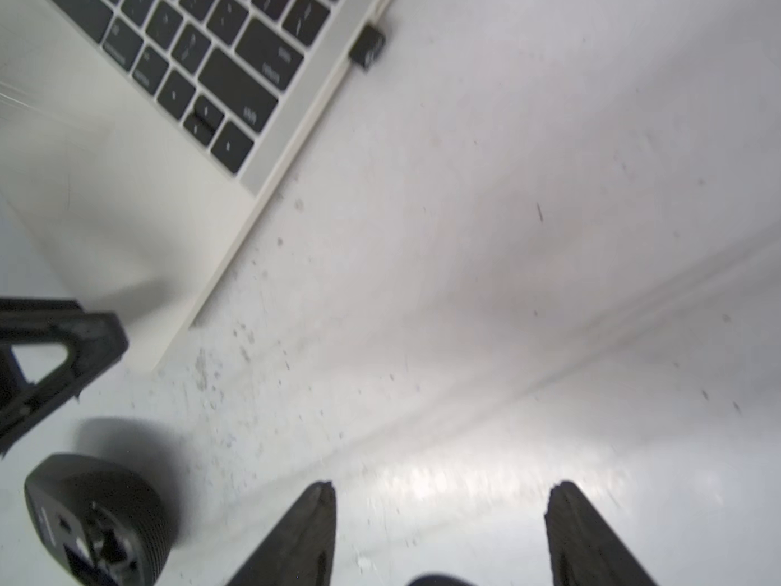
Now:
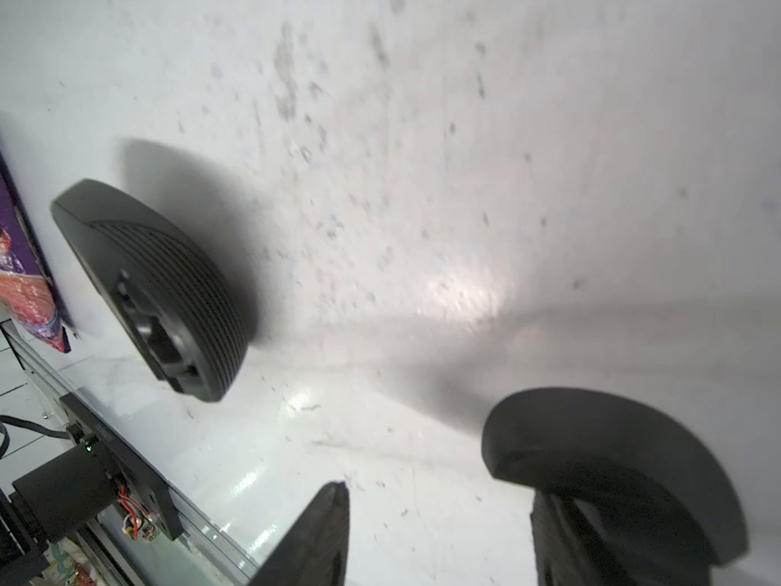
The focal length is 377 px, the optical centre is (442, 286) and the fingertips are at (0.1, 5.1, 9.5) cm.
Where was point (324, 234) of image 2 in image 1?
[225, 446]
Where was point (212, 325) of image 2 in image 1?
[151, 525]
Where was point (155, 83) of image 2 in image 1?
[117, 383]
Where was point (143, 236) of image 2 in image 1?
[103, 480]
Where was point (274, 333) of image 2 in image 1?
[192, 528]
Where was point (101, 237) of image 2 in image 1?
[74, 489]
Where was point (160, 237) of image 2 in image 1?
[115, 478]
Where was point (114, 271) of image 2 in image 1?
[85, 504]
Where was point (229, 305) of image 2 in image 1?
[160, 512]
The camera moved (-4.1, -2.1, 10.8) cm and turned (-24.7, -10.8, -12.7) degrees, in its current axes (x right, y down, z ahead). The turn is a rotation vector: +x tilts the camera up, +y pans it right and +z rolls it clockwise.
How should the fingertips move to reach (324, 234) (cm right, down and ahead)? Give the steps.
Same point in image 1: (225, 446)
Lens distortion: small, but non-square pixels can throw off triangulation
Depth ≈ 10.2 cm
Right of the camera = (x − centre x) × depth / focal length = (324 − 442) × 10.2 / 377 = -3.2 cm
Down from the camera = (y − centre y) × depth / focal length = (234 − 286) × 10.2 / 377 = -1.4 cm
Offset = (right, down, depth) − fingertips = (-3.2, -1.4, 10.2) − (0.1, 5.1, 9.5) = (-3.3, -6.5, 0.7) cm
Between the fingers? no
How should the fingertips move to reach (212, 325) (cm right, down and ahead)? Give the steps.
Same point in image 1: (151, 525)
Lens distortion: small, but non-square pixels can throw off triangulation
Depth ≈ 11.7 cm
Right of the camera = (x − centre x) × depth / focal length = (212 − 442) × 11.7 / 377 = -7.1 cm
Down from the camera = (y − centre y) × depth / focal length = (325 − 286) × 11.7 / 377 = 1.2 cm
Offset = (right, down, depth) − fingertips = (-7.1, 1.2, 11.7) − (0.1, 5.1, 9.5) = (-7.2, -3.9, 2.2) cm
Between the fingers? no
